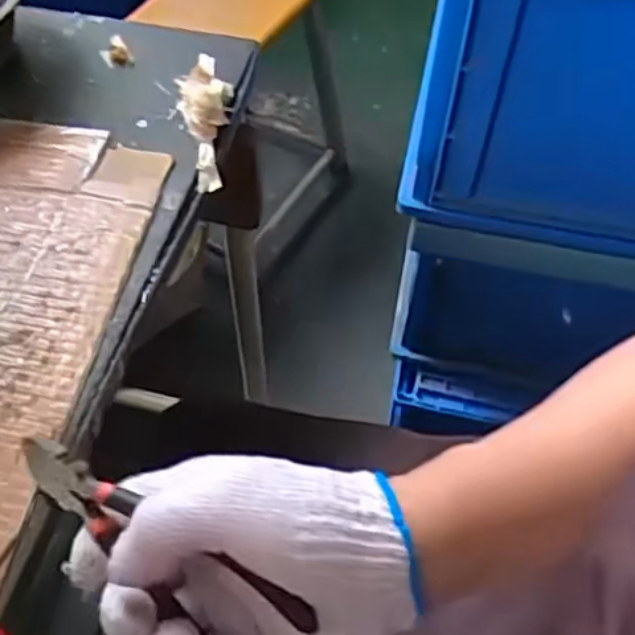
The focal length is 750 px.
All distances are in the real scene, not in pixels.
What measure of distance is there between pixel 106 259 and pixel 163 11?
3.393 feet

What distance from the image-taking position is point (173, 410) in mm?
1066

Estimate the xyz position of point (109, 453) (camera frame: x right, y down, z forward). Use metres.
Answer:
(-0.276, 0.176, 0.995)

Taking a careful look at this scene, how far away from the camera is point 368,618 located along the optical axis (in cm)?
29.8

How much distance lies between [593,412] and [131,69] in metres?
0.37

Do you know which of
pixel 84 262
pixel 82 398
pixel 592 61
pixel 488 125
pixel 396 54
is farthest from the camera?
pixel 396 54

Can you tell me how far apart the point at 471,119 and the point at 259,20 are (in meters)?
0.85

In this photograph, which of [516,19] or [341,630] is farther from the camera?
[516,19]

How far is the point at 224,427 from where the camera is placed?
3.549 ft

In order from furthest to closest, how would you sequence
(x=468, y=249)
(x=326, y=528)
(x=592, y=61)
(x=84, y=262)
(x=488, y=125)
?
(x=468, y=249) → (x=488, y=125) → (x=592, y=61) → (x=84, y=262) → (x=326, y=528)

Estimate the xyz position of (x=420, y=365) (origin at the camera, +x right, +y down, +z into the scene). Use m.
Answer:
(0.115, 0.052, 0.903)

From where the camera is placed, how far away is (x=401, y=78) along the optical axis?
1.55m

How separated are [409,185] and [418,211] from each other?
0.100 ft

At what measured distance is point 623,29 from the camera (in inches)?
19.91

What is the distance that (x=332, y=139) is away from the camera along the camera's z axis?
172.4cm

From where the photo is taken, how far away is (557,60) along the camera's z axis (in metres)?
0.54

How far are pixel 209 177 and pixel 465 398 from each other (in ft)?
1.74

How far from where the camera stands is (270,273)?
4.558 ft

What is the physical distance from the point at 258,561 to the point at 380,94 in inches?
56.72

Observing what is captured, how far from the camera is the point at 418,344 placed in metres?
0.89

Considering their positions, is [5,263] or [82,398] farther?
[5,263]

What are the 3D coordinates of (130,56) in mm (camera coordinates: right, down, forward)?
(-137, -191, 524)
